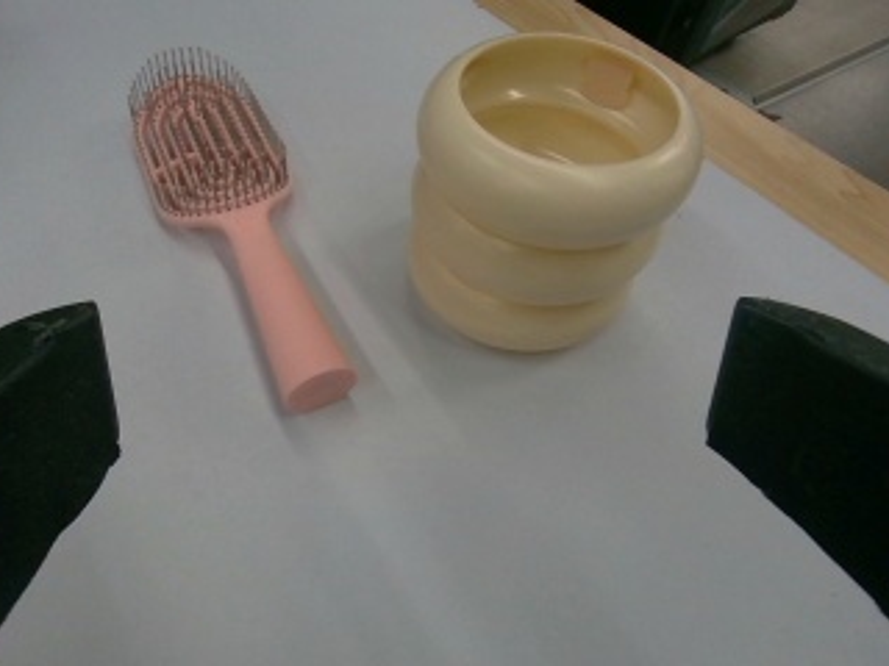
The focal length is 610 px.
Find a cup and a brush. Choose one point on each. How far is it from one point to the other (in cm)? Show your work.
Cup: pixel (551, 190), depth: about 19.5 cm
Brush: pixel (234, 209), depth: about 29.1 cm
Offset in the image plane: about 12.4 cm
Depth offset = 29.1 - 19.5 = 9.6 cm
Distance = sqrt(offset in the image plane^2 + depth offset^2) = sqrt(12.4^2 + 9.6^2) = 15.7 cm
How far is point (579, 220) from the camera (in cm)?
20.1
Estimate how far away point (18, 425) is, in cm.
6.5
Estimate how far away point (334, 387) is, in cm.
24.0
